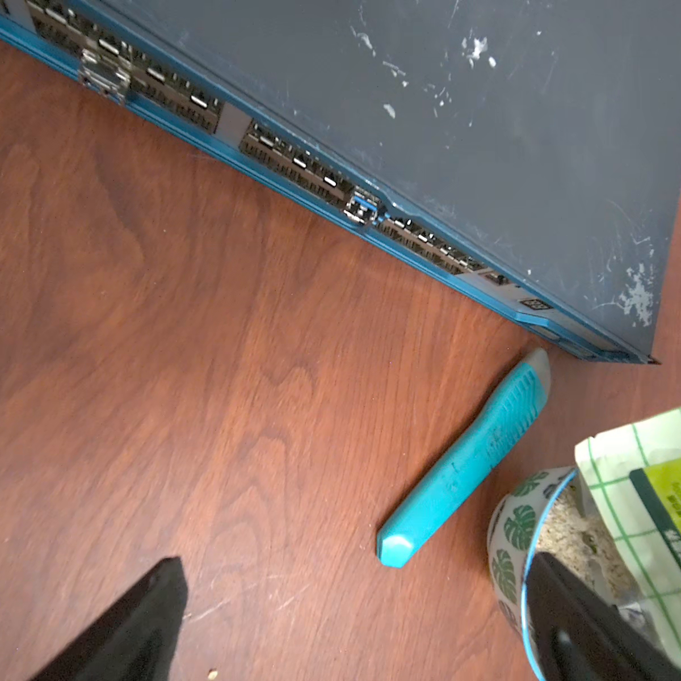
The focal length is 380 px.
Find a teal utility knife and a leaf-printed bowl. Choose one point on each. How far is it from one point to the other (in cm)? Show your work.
Teal utility knife: pixel (466, 459), depth ≈ 21.9 cm
Leaf-printed bowl: pixel (509, 531), depth ≈ 21.0 cm
Difference across the image ≈ 4.1 cm
Depth difference = 21.9 - 21.0 = 0.9 cm
Straight-line distance = √(difference across the image² + depth difference²) = √(4.1² + 0.9²) = 4.2 cm
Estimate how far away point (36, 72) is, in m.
0.14
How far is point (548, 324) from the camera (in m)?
0.24
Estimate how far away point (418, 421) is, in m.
0.22
